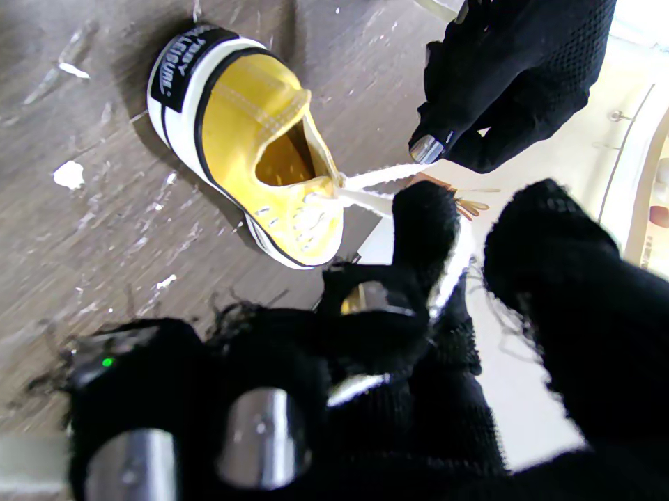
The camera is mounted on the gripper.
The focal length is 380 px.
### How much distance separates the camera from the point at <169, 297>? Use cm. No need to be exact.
27 centimeters

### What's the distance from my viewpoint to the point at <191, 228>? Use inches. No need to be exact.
10 inches

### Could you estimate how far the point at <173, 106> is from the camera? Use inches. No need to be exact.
7 inches

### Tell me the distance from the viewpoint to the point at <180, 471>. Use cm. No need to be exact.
6 centimeters

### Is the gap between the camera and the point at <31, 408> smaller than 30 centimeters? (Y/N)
Y

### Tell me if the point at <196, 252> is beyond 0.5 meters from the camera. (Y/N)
N

